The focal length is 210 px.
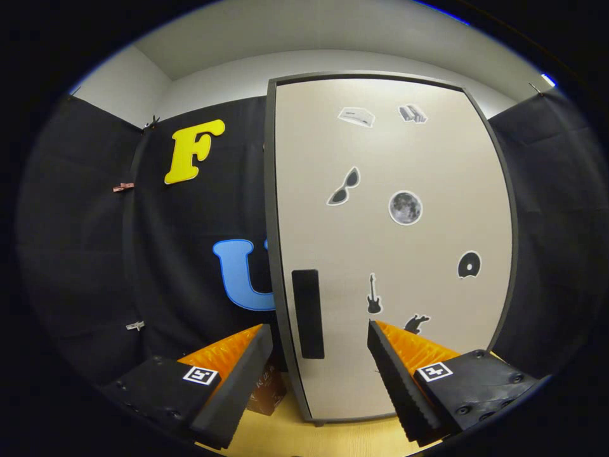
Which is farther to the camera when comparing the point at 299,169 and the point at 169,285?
the point at 169,285

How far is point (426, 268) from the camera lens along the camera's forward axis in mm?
217

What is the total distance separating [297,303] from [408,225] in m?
0.171

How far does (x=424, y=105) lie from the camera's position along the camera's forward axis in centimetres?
22.1

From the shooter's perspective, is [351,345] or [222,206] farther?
[222,206]

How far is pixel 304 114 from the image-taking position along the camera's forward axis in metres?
0.250

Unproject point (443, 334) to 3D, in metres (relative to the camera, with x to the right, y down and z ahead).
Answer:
(0.192, 0.170, 0.206)

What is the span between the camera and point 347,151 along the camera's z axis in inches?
9.34

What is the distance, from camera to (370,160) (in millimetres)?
232

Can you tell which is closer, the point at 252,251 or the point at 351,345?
the point at 351,345

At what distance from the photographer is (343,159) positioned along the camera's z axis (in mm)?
237

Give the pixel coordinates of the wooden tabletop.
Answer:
[346,438]

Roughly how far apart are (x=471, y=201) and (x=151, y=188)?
3.213 feet

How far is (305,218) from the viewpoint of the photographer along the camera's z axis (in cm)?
24.0

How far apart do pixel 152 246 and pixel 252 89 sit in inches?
34.98

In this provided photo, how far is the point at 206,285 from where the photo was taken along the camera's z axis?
2.099 feet

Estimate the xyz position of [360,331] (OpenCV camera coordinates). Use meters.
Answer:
(0.069, 0.148, 0.225)

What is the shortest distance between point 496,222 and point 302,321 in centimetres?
31.1
